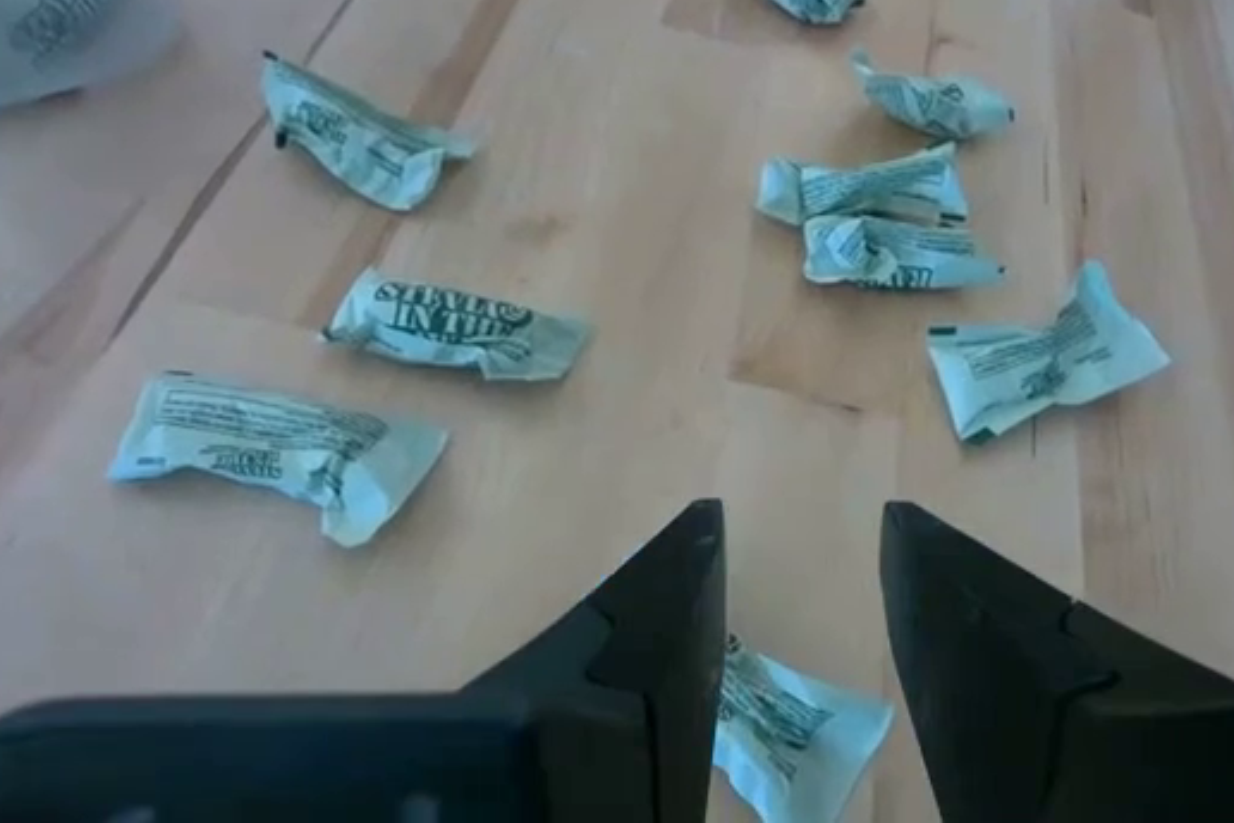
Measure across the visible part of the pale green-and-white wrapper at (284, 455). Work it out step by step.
Physical span ~ 5.6 cm
Opposite edges: (135, 413), (410, 492)
Apparent span = sqrt((410 - 135)**2 + (492 - 413)**2) = 286 px
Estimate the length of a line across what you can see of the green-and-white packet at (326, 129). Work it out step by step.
Physical span ~ 4.7 cm
Opposite edges: (266, 103), (439, 179)
Apparent span = sqrt((439 - 266)**2 + (179 - 103)**2) = 189 px
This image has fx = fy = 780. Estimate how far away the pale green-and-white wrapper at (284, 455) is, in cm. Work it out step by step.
Distance from the camera = focal length * physical span / apparent span = 780 * 5.6 / 286 = 15.3 cm
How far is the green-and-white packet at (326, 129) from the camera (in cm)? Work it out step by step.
Distance from the camera = focal length * physical span / apparent span = 780 * 4.7 / 189 = 19.4 cm
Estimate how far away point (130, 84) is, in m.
0.20
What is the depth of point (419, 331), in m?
0.17
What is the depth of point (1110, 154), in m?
0.25
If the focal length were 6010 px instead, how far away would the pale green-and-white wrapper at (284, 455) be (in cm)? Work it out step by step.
Distance from the camera = focal length * physical span / apparent span = 6010 * 5.6 / 286 = 117.7 cm
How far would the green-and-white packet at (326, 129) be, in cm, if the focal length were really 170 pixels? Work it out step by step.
Distance from the camera = focal length * physical span / apparent span = 170 * 4.7 / 189 = 4.2 cm
